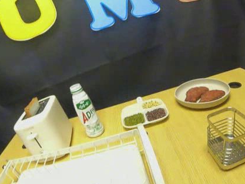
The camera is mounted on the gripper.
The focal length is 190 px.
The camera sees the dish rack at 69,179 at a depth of 43 centimetres.
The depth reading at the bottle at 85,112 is 58 centimetres.
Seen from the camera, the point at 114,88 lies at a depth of 91 centimetres.
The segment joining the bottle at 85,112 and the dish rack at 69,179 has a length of 24 centimetres.
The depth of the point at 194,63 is 94 centimetres.
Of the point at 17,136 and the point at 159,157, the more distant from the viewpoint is the point at 17,136.
